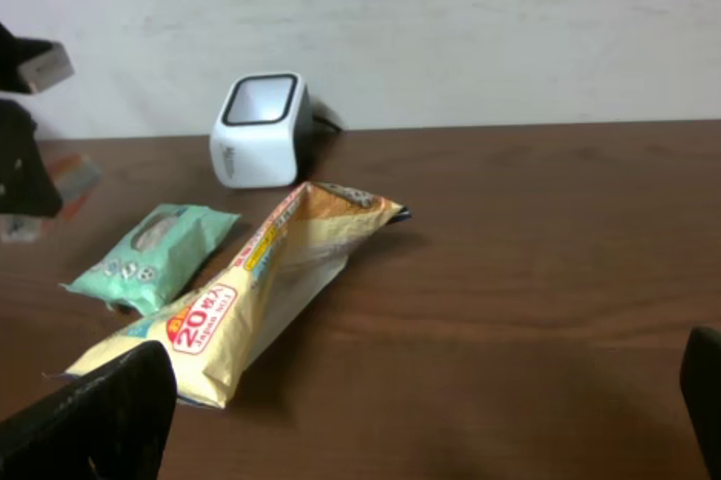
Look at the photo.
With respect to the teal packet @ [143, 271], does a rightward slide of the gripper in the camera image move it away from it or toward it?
Away from it.
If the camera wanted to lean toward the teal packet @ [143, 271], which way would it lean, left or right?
Left.
